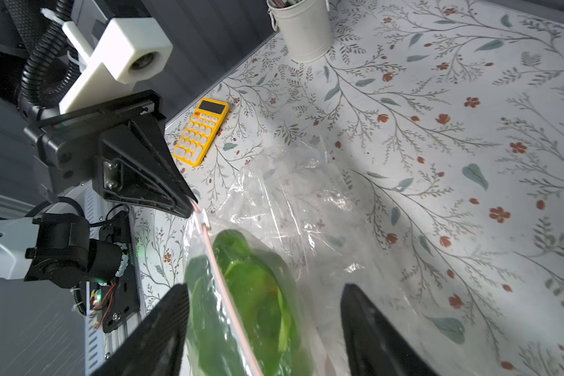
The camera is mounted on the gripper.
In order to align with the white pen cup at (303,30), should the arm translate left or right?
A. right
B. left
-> A. right
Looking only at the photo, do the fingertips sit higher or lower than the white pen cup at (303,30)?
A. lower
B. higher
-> A. lower
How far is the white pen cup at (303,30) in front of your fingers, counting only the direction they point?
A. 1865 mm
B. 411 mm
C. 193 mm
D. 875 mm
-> B. 411 mm
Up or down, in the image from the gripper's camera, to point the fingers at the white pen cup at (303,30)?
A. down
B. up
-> B. up
